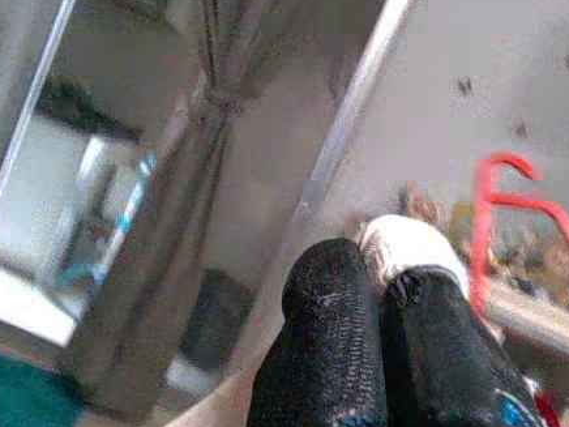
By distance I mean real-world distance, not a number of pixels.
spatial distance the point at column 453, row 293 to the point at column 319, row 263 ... 2.1 cm
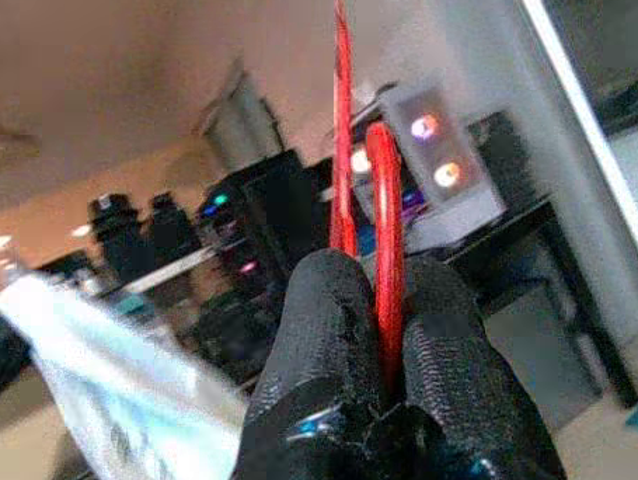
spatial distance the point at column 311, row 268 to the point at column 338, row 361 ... 1.9 cm
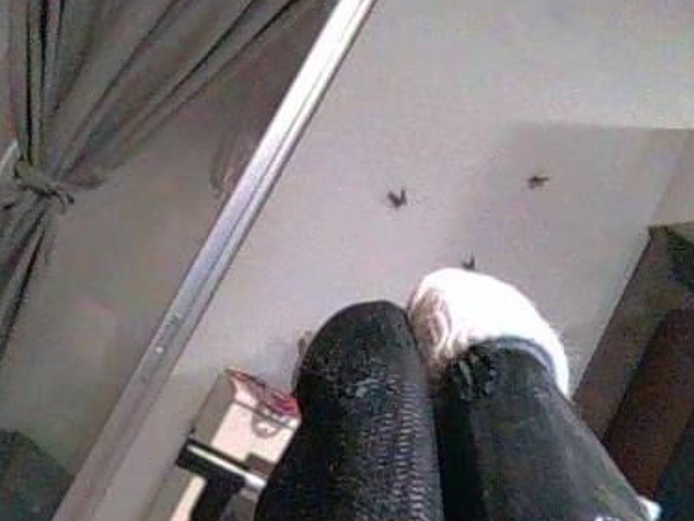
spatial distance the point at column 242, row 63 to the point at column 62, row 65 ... 27.1 cm
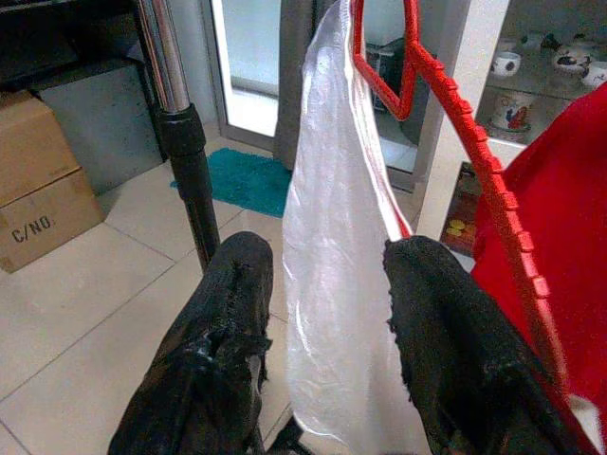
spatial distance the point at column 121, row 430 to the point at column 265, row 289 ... 3.6 cm
